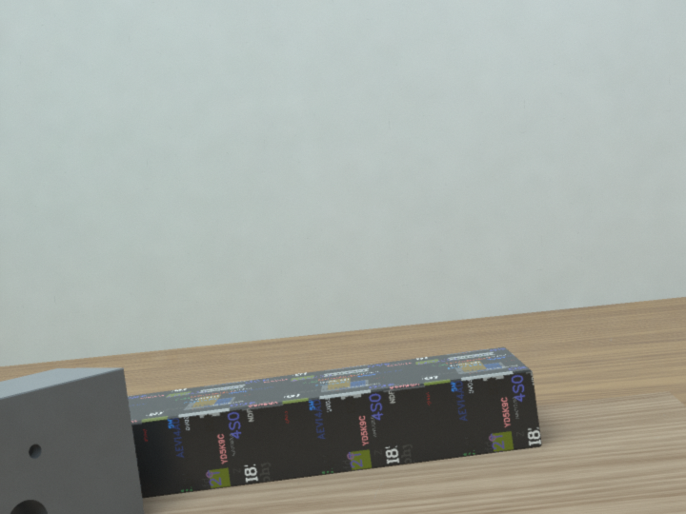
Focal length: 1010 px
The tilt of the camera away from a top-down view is 88 deg.
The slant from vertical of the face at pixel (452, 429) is 0 deg.
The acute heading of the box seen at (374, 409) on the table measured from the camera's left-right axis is 1 deg.
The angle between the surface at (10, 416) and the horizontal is 90 deg.
